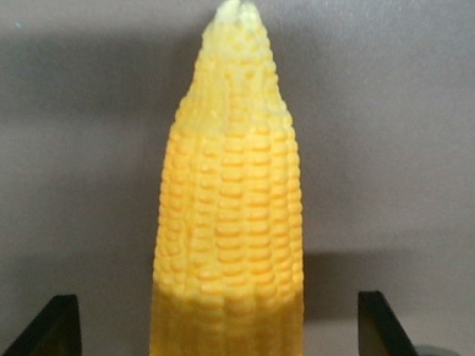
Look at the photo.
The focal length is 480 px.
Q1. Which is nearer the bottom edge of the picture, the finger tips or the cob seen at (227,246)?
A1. the finger tips

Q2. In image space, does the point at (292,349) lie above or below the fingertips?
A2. below

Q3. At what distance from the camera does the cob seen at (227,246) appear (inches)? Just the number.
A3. 5.1

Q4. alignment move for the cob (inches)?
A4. right: 0.1 / up: 1.2

